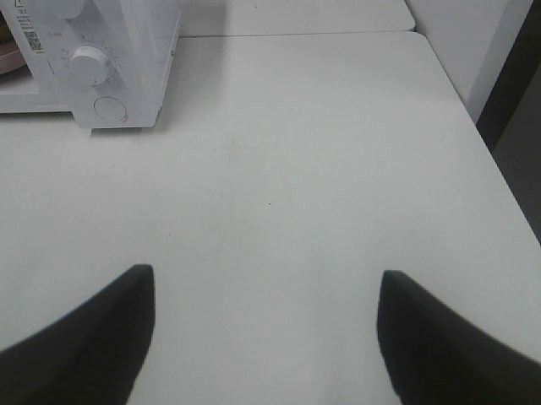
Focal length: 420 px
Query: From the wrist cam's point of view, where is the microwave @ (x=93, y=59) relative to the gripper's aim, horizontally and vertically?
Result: Shift it 170 millimeters to the left and 40 millimeters up.
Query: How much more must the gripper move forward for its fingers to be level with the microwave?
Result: About 344 millimeters along the axis.
